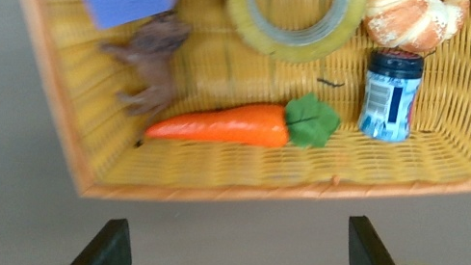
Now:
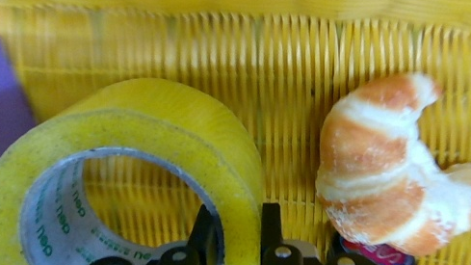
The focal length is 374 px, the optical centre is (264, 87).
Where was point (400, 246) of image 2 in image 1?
[414, 41]
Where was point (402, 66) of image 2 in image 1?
out of view
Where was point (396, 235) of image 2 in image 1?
[412, 30]
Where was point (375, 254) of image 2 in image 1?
[399, 55]
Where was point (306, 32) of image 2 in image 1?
out of view
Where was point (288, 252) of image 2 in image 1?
on the gripper
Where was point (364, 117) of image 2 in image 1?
out of view
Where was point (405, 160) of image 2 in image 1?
out of view
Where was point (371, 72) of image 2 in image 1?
out of view
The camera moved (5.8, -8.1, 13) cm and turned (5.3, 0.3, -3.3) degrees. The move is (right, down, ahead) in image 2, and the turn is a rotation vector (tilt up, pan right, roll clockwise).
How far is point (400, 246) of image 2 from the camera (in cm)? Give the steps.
In image 1: (414, 41)
Lens distortion: small
Corrected for the turn = (414, 41) rotated by (-5.3, -0.3, 3.3) degrees = (412, 84)
Parallax in y = 84 - 246 = -162 px
Pixels from centre = 84 - 87 = -3 px
Depth = (focal length * move down - pixels from centre * move ahead) / parallax = (374 * (-8.1) - (-3) * 13) / (-162) = (-3029.4 - (-39)) / (-162) = -2990.4 / (-162) = 18.5 cm
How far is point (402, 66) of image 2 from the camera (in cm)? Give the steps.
In image 1: out of view, so can't triangulate
Depth ~ 20.0 cm
